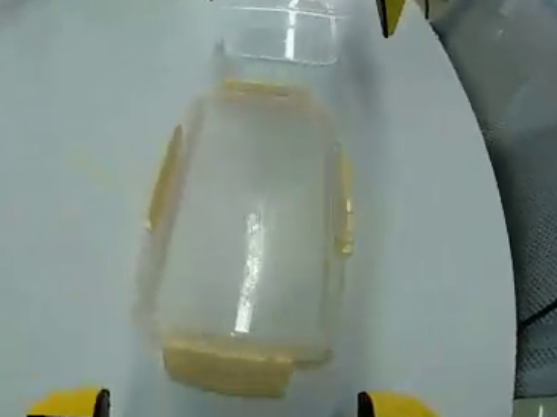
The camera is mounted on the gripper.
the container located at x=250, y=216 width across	11.9 cm
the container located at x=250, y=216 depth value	18.7 cm
